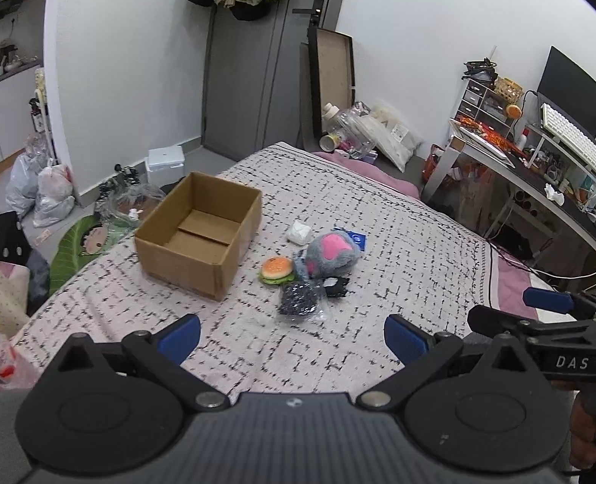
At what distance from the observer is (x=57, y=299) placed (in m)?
0.339

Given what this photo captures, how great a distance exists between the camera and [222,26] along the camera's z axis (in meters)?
1.193

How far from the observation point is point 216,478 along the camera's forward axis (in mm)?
34

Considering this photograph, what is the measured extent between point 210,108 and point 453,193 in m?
1.439

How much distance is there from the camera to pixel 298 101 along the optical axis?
1.276 m

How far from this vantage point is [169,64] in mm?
1170

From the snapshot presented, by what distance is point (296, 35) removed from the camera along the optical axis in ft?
3.508

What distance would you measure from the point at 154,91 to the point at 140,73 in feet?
0.484

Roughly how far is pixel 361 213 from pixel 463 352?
59.4cm

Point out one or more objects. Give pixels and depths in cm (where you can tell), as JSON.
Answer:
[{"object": "empty cardboard box", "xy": [199, 238], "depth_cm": 51.2}, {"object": "bedspread", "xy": [391, 231], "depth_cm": 62.5}, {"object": "blue packet", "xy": [356, 238]}]

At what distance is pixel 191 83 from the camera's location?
54.51 inches

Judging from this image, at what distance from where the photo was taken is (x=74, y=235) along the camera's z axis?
0.977 metres

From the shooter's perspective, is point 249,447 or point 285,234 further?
point 285,234

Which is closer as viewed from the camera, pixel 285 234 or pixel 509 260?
pixel 285 234

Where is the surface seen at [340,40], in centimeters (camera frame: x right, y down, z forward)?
(17.6, -81.6, 92.0)

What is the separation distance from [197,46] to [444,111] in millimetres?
1328

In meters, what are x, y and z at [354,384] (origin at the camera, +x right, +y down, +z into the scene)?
(0.078, 0.197, 0.350)

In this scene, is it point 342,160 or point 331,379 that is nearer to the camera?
point 331,379
